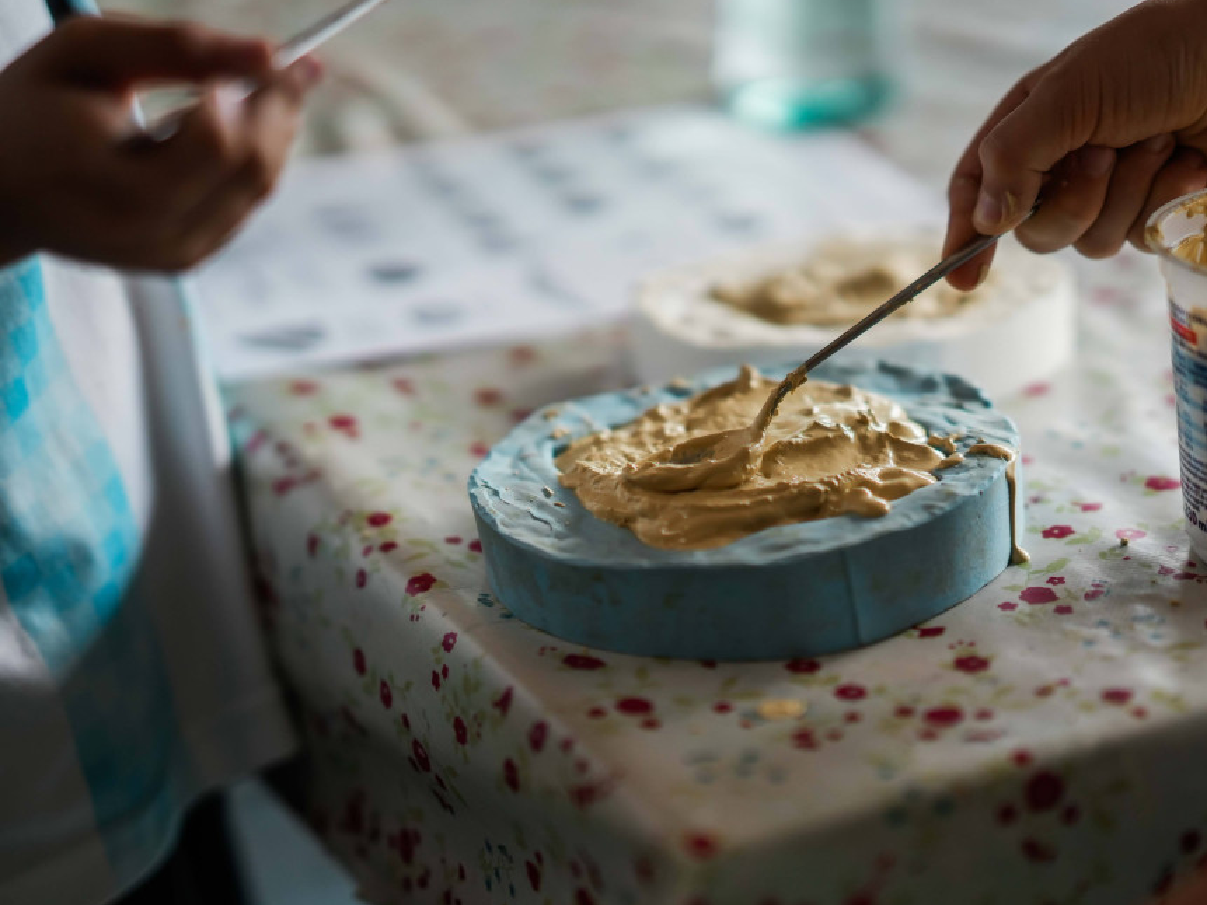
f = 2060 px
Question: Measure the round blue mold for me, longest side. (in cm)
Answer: 15.3 centimetres

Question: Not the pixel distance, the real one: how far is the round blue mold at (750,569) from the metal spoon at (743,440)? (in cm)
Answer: 7.1 centimetres

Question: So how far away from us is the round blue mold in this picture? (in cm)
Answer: 57.5 centimetres

